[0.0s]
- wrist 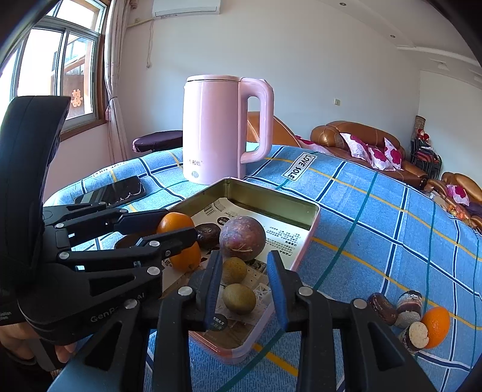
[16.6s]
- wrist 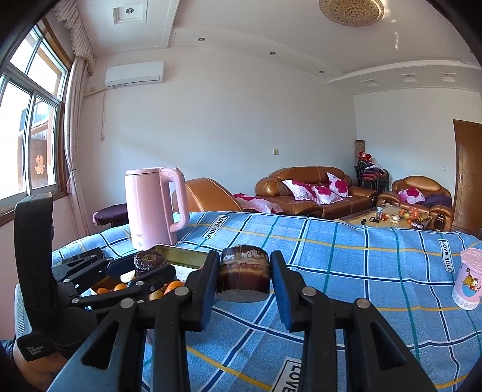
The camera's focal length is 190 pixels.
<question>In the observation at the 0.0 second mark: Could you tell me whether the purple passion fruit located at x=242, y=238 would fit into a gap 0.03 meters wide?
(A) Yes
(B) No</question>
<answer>(B)</answer>
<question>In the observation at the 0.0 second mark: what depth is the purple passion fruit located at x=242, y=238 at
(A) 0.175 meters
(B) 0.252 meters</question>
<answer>(A)</answer>
